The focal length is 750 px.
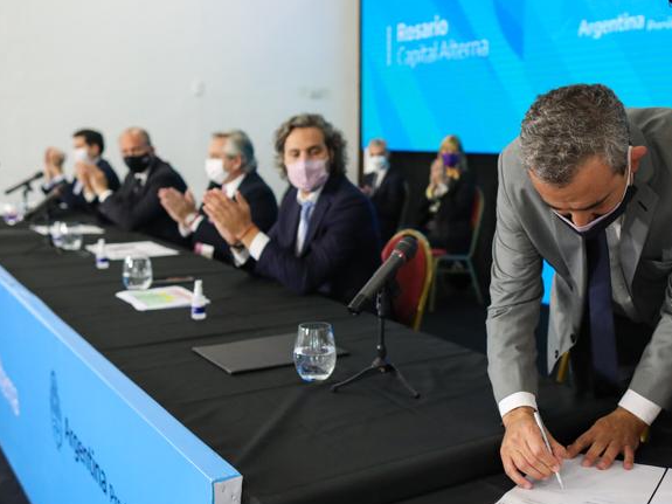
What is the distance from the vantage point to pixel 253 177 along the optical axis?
157 inches

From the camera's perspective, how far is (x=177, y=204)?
12.8ft

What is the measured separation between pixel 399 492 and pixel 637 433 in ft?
1.47

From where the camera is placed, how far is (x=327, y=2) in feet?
26.3

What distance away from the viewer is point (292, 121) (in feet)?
9.70

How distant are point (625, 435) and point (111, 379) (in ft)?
3.31

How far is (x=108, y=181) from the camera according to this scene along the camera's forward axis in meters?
5.54

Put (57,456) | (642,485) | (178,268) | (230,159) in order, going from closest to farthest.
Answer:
1. (642,485)
2. (57,456)
3. (178,268)
4. (230,159)

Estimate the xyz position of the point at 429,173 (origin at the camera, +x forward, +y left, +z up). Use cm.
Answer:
(706, -89, 74)

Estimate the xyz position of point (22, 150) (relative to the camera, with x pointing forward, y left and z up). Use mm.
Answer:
(6742, 2619, 861)

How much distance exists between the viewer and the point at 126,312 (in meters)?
2.32

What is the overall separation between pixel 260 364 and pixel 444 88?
17.4 ft

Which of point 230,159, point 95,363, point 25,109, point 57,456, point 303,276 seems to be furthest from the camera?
point 25,109

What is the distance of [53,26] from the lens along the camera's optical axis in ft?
22.2

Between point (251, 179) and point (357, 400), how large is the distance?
2.59 meters

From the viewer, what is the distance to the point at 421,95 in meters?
6.99

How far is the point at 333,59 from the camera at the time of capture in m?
8.13

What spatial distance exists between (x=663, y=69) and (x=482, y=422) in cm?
401

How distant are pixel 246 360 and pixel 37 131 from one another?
5661 millimetres

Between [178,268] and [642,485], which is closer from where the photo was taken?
[642,485]

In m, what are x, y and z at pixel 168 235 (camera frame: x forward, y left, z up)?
(4.77, 1.01, 0.10)

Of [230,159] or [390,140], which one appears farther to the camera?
[390,140]

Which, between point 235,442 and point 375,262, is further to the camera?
point 375,262
